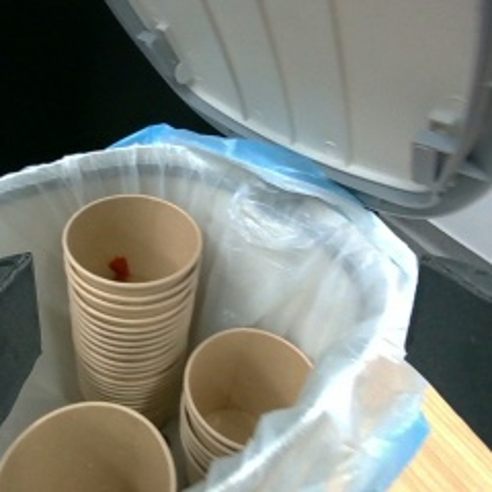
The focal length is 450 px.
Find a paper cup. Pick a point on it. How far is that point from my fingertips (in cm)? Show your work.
Where the fingertips would meet: pixel (218, 271), depth ~ 11.2 cm
Paper cup: pixel (93, 447), depth ~ 22.0 cm
Forward = object depth - fingertip depth = 22.0 - 11.2 = 10.8 cm
Right of the fingertips ~ -5.4 cm
Down from the fingertips ~ 9.4 cm
Distance = sqrt(forward**2 + right**2 + down**2) = sqrt(10.8**2 + (-5.4)**2 + 9.4**2) = 15.3 cm
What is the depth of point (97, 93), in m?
1.005
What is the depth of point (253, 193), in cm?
24.2
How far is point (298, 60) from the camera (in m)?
0.173
